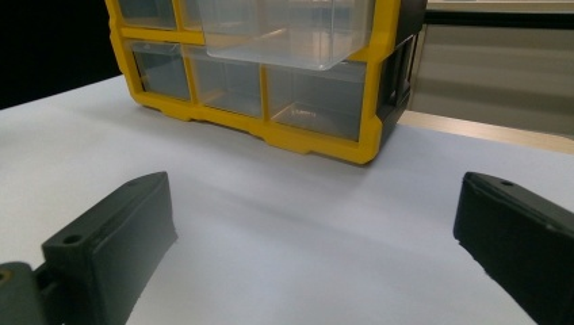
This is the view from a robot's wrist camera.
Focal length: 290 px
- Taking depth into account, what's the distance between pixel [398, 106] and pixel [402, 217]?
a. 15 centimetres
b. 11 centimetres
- a
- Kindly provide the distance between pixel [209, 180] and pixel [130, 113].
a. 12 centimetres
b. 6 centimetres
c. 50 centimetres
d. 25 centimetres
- d
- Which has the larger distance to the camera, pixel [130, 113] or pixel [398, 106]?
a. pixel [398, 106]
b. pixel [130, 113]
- b
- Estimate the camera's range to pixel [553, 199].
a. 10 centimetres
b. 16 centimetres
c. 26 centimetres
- c
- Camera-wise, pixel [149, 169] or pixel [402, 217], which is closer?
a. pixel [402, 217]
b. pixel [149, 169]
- a
